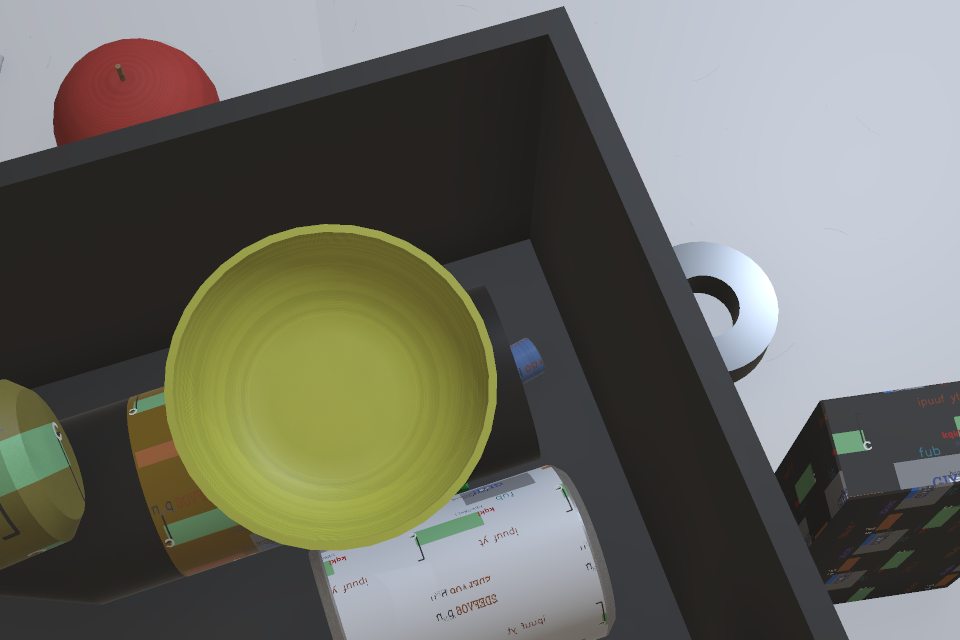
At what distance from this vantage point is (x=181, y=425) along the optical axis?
509mm

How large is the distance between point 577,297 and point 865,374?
148 mm

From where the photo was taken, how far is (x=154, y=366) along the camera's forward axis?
665 mm

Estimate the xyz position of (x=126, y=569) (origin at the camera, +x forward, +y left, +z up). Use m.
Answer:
(0.549, 0.136, -0.096)

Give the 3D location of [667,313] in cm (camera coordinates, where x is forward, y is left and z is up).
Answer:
(49.9, -6.6, 0.2)

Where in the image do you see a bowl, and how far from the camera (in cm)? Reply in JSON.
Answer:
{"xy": [330, 387], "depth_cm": 54.1}

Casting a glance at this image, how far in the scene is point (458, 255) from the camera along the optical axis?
68.5 cm

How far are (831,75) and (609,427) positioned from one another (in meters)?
0.235

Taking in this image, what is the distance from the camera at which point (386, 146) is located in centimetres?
57.6

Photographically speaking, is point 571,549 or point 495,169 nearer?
point 571,549

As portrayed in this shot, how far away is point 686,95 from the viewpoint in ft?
2.408

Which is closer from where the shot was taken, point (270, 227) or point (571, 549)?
point (571, 549)

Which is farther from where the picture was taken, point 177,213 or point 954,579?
point 954,579

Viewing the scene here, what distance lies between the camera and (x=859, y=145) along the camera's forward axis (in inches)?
28.45

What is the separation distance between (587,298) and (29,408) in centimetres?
23.5

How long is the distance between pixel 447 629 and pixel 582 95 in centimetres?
21.0

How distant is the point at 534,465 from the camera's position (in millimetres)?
646

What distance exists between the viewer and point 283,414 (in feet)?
1.763
